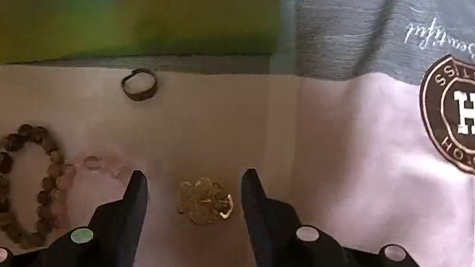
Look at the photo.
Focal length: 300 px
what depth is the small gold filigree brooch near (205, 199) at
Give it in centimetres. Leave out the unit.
13.6
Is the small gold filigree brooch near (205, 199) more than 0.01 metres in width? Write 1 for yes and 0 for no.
1
